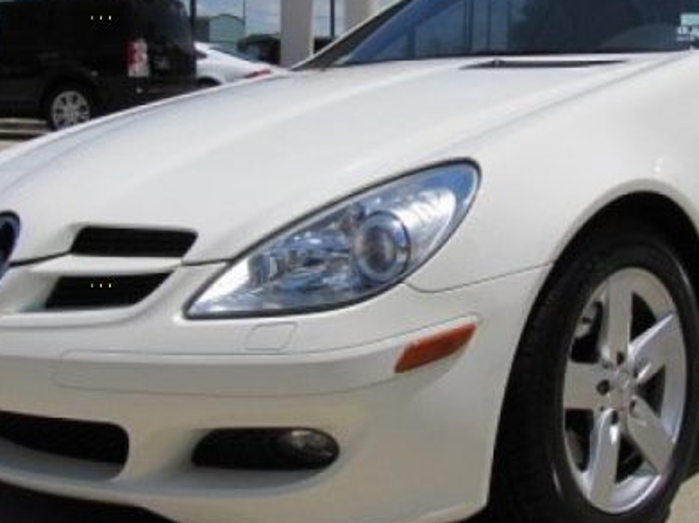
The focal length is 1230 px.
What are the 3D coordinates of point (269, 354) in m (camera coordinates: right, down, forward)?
(-0.15, 0.17, 2.29)

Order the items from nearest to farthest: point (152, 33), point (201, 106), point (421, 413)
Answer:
point (421, 413)
point (201, 106)
point (152, 33)

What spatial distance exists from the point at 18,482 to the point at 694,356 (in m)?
1.55

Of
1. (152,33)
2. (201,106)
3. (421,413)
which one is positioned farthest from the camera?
(152,33)

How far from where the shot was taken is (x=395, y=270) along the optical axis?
2.36 m

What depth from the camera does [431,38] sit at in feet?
13.2

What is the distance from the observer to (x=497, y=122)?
2.71 meters

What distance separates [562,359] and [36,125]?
1884cm

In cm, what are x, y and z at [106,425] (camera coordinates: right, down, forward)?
(-49, 33, 256)

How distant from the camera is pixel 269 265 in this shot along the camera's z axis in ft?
7.85

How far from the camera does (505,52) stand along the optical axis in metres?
3.73

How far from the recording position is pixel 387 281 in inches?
92.5

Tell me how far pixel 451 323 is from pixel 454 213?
0.76 ft

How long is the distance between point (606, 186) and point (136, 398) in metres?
1.07

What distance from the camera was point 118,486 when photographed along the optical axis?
250 centimetres

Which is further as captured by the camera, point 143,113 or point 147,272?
point 143,113

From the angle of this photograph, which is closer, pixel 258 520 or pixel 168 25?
pixel 258 520

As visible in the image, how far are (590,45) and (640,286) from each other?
3.53ft

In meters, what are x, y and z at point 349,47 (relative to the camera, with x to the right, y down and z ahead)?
(0.00, -0.75, 4.30)

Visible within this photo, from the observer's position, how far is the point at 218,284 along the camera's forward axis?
239 centimetres

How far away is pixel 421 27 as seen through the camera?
163 inches

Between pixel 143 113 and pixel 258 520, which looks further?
pixel 143 113

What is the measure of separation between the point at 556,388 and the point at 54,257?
1.07 m
